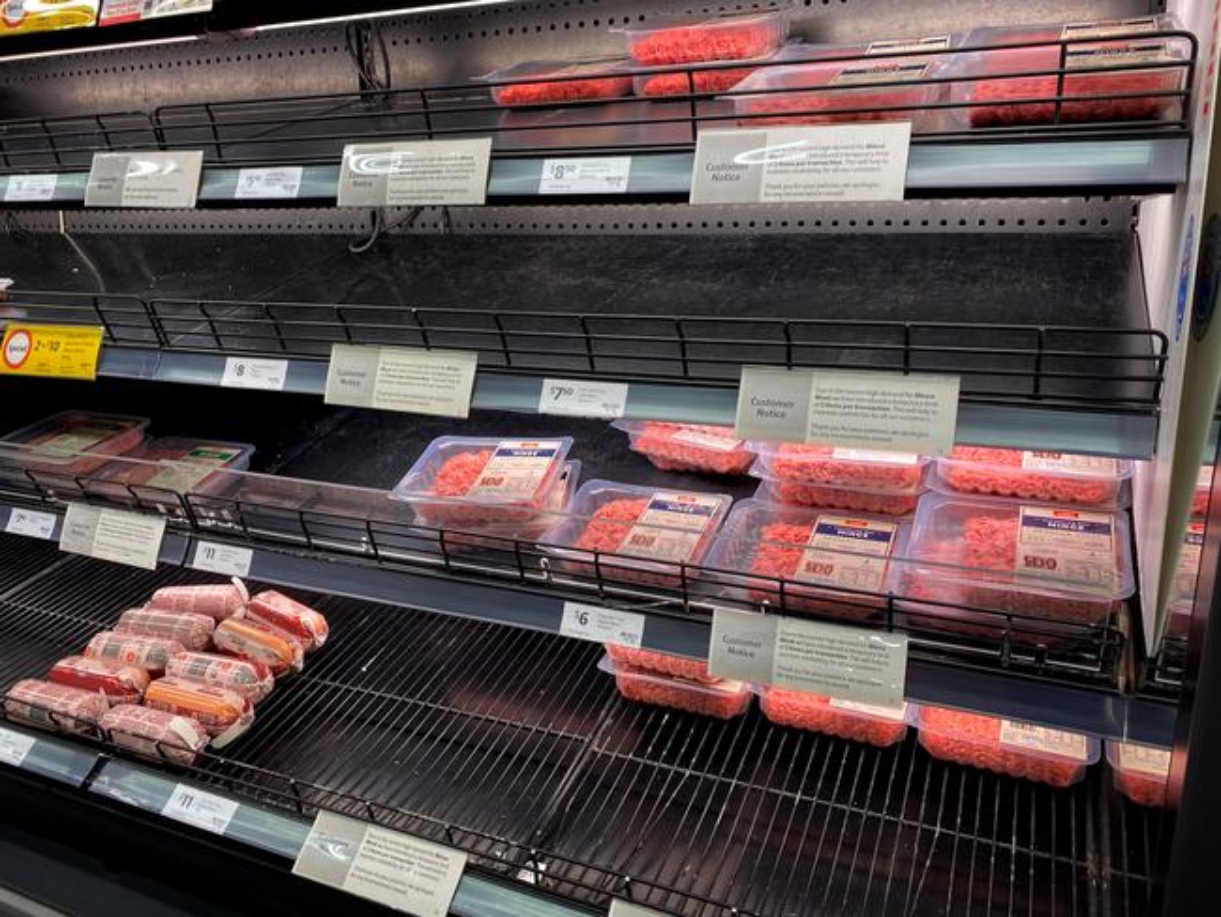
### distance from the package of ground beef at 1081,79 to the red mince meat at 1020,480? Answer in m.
0.479m

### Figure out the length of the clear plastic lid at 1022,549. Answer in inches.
8.8in

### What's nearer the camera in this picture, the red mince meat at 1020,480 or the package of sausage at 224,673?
the red mince meat

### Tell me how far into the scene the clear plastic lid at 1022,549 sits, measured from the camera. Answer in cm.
141.2cm

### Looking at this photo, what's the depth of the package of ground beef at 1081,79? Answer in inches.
47.1in

